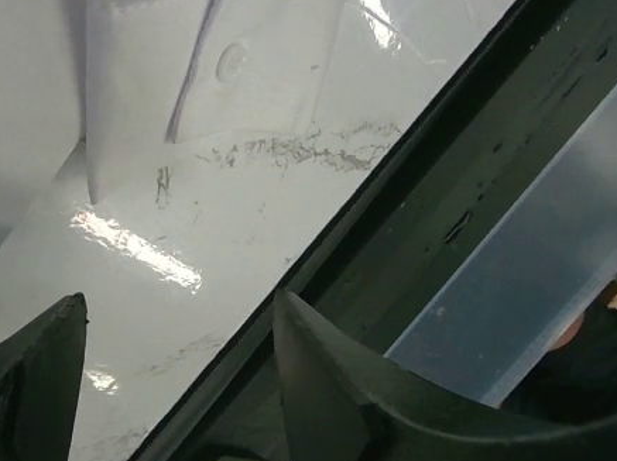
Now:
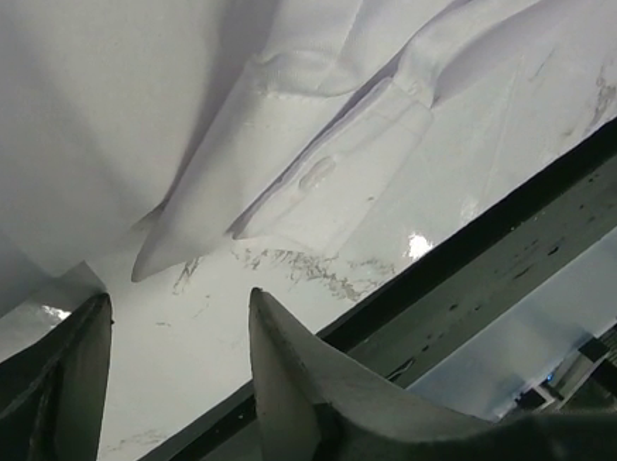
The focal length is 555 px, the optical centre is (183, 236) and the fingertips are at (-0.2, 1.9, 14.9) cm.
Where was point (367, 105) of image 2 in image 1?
out of view
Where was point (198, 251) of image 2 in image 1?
[150, 163]
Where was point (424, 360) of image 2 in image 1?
[485, 209]
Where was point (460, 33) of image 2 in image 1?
out of view
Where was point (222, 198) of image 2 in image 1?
[139, 113]
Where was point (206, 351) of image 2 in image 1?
[224, 253]
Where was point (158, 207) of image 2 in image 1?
[81, 140]
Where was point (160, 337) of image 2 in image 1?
[167, 251]
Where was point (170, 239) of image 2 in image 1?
[107, 161]
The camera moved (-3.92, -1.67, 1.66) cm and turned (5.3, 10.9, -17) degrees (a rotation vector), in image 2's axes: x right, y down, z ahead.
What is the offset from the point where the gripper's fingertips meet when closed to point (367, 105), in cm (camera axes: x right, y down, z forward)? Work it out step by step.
In image 1: out of view, so can't triangulate
Depth ≈ 13.2 cm
Right of the camera = (x - centre x) · depth / focal length = (367 - 183) · 13.2 / 555 = 4.4 cm
Down from the camera = (y - centre y) · depth / focal length = (105 - 236) · 13.2 / 555 = -3.1 cm
From the fingertips = (right, down, depth) - fingertips = (4.4, -3.1, 13.2) - (-0.2, 1.9, 14.9) = (4.6, -5.0, -1.7) cm
Between the fingers? no
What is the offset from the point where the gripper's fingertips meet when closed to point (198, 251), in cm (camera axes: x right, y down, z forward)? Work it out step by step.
In image 1: (150, 163)
Lens distortion: small
Without the rotation = (150, 163) rotated by (-5.3, -10.9, 17) degrees = (60, 191)
Disparity in x = 60 - 198 = -138 px
Pixels from centre = 60 - 183 = -123 px
Depth = (focal length · move right - pixels from centre · move ahead) / disparity = (555 · (-3.92) - (-123) · 1.66) / (-138) = (-2175.6 - (-204.18)) / (-138) = -1971.42 / (-138) = 14.3 cm
Right of the camera = (x - centre x) · depth / focal length = (198 - 183) · 14.3 / 555 = 0.4 cm
Down from the camera = (y - centre y) · depth / focal length = (251 - 236) · 14.3 / 555 = 0.4 cm
From the fingertips = (right, down, depth) - fingertips = (0.4, 0.4, 14.3) - (-0.2, 1.9, 14.9) = (0.6, -1.5, -0.6) cm
Between the fingers? maybe
